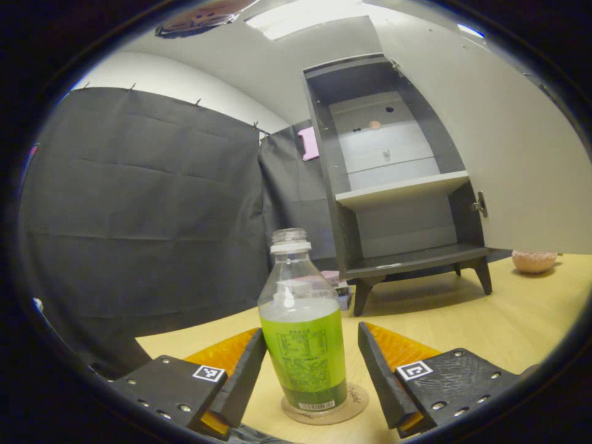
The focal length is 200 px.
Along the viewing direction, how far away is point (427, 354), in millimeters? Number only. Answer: 67
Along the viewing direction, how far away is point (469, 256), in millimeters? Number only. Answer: 304
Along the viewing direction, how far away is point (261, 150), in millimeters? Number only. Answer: 1488
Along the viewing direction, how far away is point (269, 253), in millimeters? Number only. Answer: 1207
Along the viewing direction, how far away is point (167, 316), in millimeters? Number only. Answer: 701
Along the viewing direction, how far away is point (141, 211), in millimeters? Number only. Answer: 740
